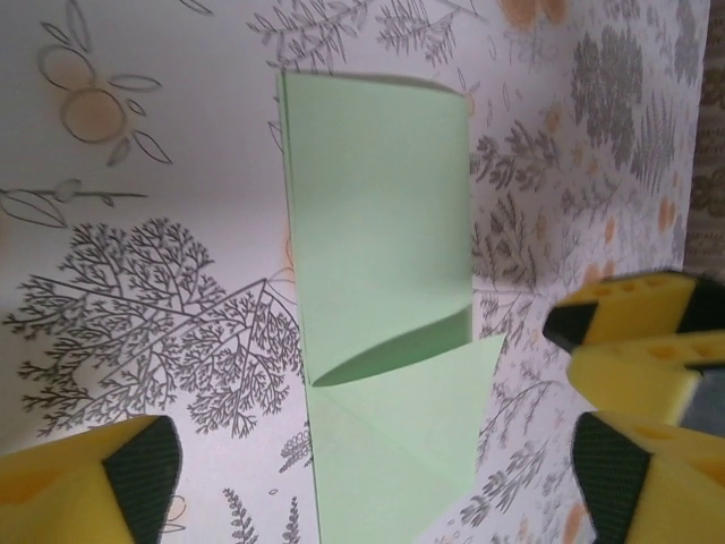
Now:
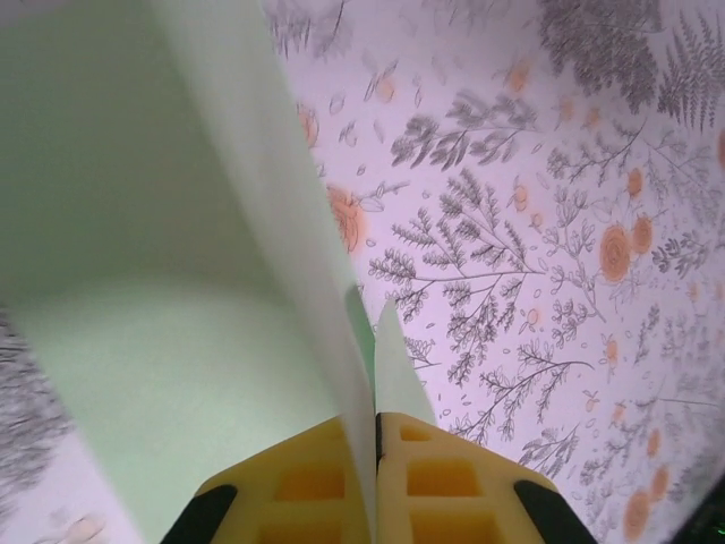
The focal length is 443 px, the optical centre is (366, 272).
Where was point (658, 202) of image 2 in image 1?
[621, 249]
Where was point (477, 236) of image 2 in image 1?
[509, 255]
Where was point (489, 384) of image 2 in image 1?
[498, 394]
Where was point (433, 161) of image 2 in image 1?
[491, 180]
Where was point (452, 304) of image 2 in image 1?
[484, 315]
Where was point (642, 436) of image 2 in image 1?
hidden
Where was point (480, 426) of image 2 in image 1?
[487, 433]
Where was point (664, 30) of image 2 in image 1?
[642, 103]
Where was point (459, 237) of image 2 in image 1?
[497, 253]
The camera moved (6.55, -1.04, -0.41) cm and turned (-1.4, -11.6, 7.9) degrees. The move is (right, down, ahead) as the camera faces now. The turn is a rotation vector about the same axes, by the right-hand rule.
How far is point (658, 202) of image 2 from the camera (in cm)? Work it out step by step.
Same point in image 1: (621, 249)
Lens distortion: small
Without the rotation = (621, 249) rotated by (1.4, 11.6, -7.9) degrees = (751, 186)
Parallax in x = 751 - 658 = 93 px
Pixels from centre = 751 - 366 = 385 px
Depth = (focal length * move right - pixels from centre * move ahead) / parallax = (443 * 6.55 - 385 * (-0.41)) / 93 = (2901.65 - (-157.85)) / 93 = 3059.5 / 93 = 32.9 cm
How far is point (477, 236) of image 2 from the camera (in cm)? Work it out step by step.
Same point in image 1: (509, 255)
Lens distortion: small
Without the rotation = (509, 255) rotated by (1.4, 11.6, -7.9) degrees = (612, 214)
Parallax in x = 612 - 477 = 135 px
Pixels from centre = 612 - 366 = 246 px
Depth = (focal length * move right - pixels from centre * move ahead) / parallax = (443 * 6.55 - 246 * (-0.41)) / 135 = (2901.65 - (-100.86)) / 135 = 3002.51 / 135 = 22.2 cm
